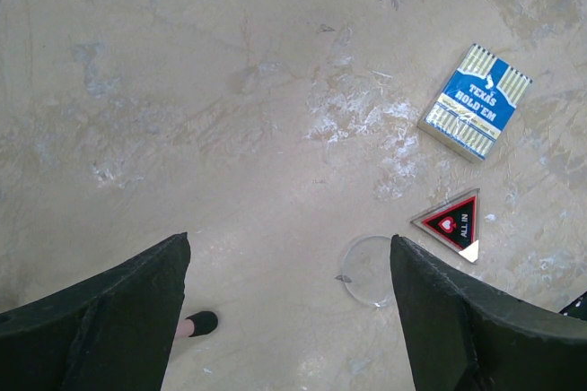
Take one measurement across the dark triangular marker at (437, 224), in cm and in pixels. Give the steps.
Physical size ≈ 5.7 cm
Opposite edges: (415, 224), (476, 225)
Size in the image = sqrt((476 - 415)^2 + (225 - 224)^2) = 61 px
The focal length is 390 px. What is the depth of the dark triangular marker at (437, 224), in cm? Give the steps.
Distance = focal length * physical size / size in the image = 390 * 5.7 / 61 = 36.4 cm
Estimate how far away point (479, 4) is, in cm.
37.9
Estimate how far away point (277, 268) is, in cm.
35.2
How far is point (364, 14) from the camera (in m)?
0.375
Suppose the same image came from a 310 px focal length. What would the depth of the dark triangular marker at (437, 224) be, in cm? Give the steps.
Distance = focal length * physical size / size in the image = 310 * 5.7 / 61 = 29.0 cm
